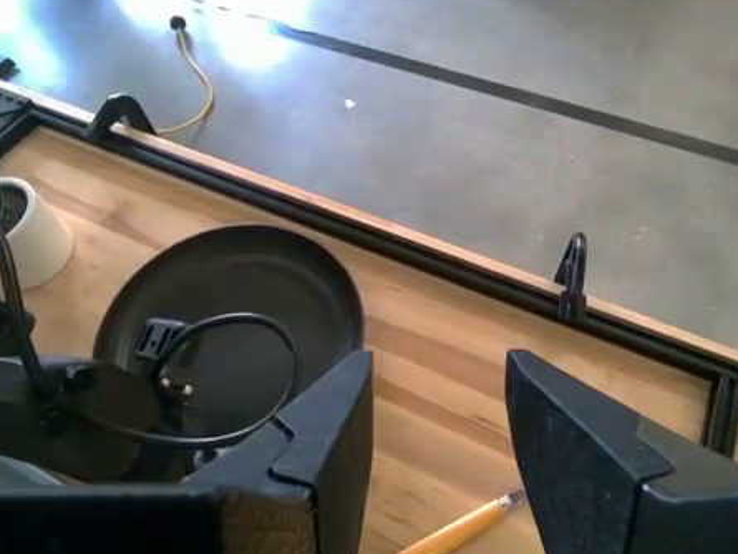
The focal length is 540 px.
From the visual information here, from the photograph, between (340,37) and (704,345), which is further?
(340,37)

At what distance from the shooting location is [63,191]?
66.6 centimetres

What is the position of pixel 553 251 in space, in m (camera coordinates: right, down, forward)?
(0.545, -0.076, 1.566)

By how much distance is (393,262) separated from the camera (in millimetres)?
577

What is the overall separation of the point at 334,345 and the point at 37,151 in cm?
49.0

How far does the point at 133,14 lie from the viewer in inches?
93.13

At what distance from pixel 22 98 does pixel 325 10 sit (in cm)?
183.0

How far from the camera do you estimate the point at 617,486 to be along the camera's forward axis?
6.3 cm

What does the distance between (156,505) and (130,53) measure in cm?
255.5

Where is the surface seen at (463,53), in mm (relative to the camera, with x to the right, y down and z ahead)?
(372, -872, 2088)

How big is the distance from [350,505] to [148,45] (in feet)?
8.35

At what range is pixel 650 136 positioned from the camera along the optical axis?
178.4 centimetres

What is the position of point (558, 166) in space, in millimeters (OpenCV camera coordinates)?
(624, -363, 1745)

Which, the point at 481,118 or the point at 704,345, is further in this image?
the point at 481,118

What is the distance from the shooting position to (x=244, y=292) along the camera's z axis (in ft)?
1.84

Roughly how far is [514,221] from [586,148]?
410 mm

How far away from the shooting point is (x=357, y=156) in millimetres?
1832

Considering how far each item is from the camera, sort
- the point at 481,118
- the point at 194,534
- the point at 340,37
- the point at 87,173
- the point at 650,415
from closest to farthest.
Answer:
the point at 194,534 < the point at 650,415 < the point at 87,173 < the point at 481,118 < the point at 340,37

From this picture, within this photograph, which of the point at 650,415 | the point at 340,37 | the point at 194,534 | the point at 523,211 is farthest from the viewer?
the point at 340,37

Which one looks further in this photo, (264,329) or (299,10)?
(299,10)

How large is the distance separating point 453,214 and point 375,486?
1290 mm

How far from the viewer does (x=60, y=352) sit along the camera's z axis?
55.0 centimetres

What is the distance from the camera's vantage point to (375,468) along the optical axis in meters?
0.47
